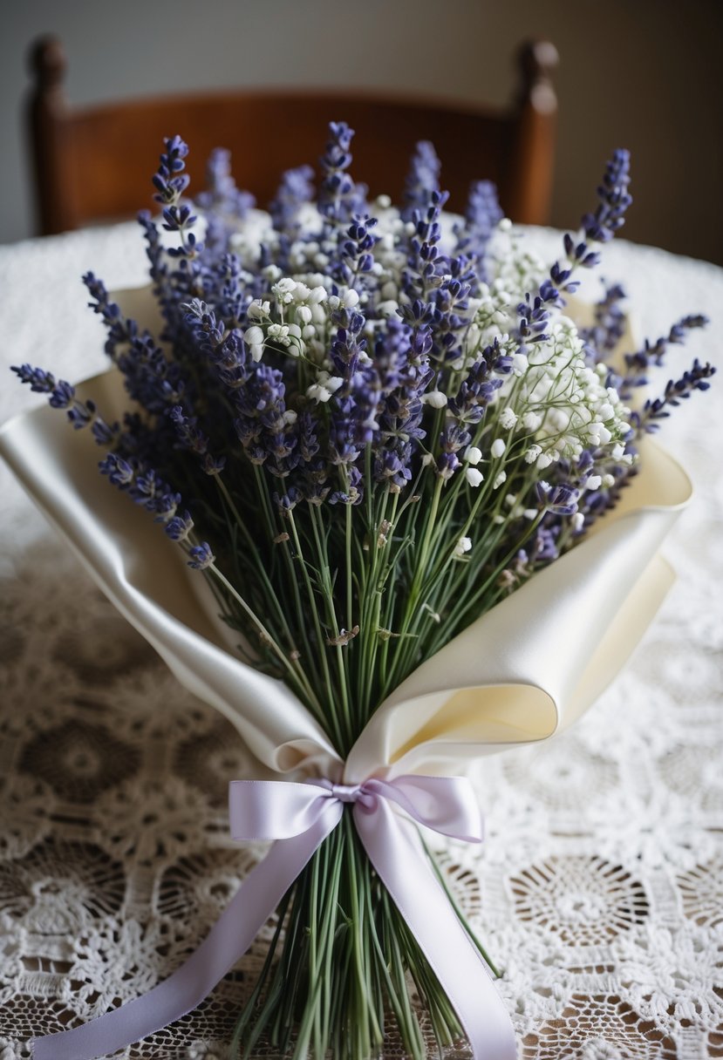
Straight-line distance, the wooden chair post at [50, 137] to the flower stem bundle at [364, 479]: 614 millimeters.
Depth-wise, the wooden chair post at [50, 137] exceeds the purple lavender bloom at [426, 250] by 507 millimeters.
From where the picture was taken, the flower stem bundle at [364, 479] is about 648 millimeters away.
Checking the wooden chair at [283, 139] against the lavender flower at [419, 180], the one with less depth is the lavender flower.
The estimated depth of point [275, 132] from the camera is 1196 millimeters.
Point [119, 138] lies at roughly 1172 millimeters from the camera.
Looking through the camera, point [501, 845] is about 737 millimeters away.
